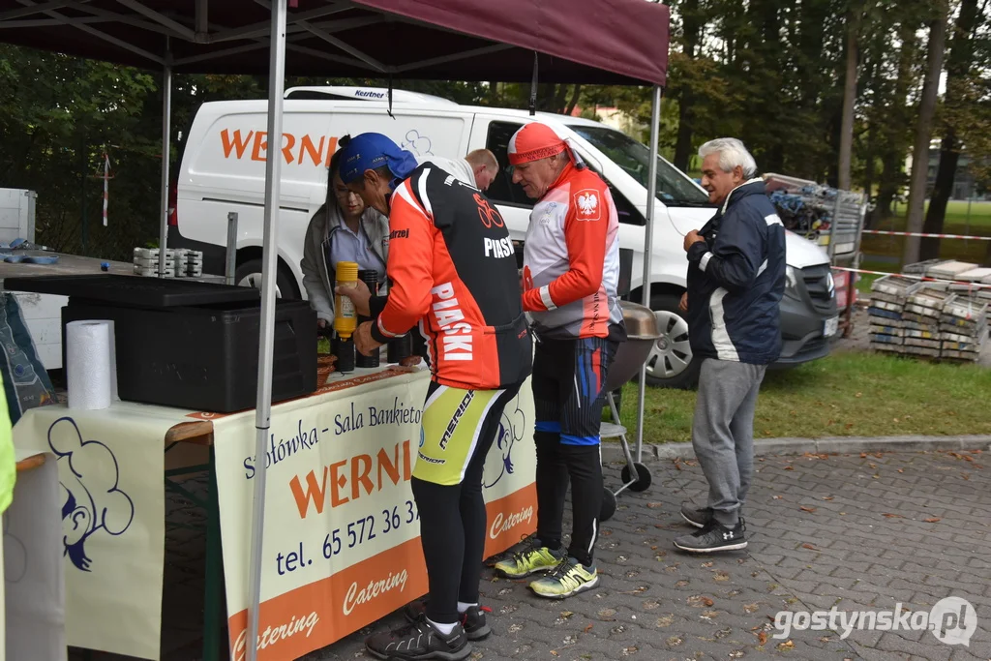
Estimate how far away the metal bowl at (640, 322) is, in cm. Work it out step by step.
Edges: (620, 300), (660, 336)
Physical size ≈ 27.0 cm
Size in the image = √((660 − 620)² + (336 − 300)²) = 54 px
Focal length ≈ 980 px
Distance from the camera = focal length × physical size ÷ size in the image = 980 × 27.0 ÷ 54 = 490.0 cm
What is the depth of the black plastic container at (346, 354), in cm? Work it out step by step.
Edges: (338, 336), (344, 373)
Physical size ≈ 14.8 cm
Size in the image = √((344 − 338)² + (373 − 336)²) = 37 px
Distance from the camera = focal length × physical size ÷ size in the image = 980 × 14.8 ÷ 37 = 392.0 cm
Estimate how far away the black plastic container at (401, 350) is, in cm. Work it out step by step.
Edges: (398, 336), (398, 362)
Physical size ≈ 11.2 cm
Size in the image = 362 − 336 = 26 px
Distance from the camera = focal length × physical size ÷ size in the image = 980 × 11.2 ÷ 26 = 422.2 cm
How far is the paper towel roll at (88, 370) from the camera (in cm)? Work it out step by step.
Edges: (89, 320), (93, 410)
Physical size ≈ 28.6 cm
Size in the image = √((93 − 89)² + (410 − 320)²) = 90 px
Distance from the camera = focal length × physical size ÷ size in the image = 980 × 28.6 ÷ 90 = 311.4 cm
